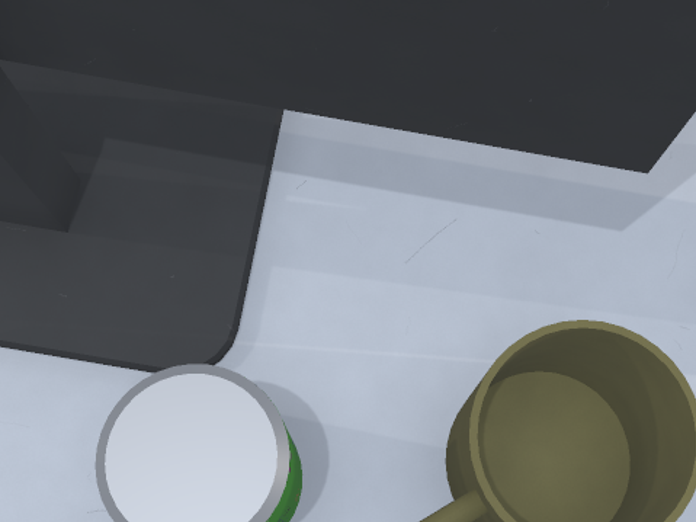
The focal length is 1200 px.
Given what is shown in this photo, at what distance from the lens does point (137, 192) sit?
1.817ft

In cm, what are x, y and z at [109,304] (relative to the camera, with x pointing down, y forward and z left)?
(1.9, 54.1, 10.5)

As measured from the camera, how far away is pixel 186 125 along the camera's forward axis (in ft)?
1.842

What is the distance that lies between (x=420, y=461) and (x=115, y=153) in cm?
19.7

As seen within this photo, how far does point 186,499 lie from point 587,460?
200mm

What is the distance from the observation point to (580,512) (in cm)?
52.4

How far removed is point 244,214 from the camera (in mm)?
551

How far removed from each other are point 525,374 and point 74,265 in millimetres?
207

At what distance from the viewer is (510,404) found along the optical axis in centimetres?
53.6

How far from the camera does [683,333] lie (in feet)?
1.797

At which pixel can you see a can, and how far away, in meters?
(198,464), 0.414 meters

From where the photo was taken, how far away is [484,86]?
14.54 inches

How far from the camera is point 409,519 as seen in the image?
528 mm

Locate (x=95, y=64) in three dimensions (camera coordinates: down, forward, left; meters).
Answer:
(-0.066, 0.414, 0.085)

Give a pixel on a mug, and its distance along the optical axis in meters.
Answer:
(570, 448), 0.531 meters
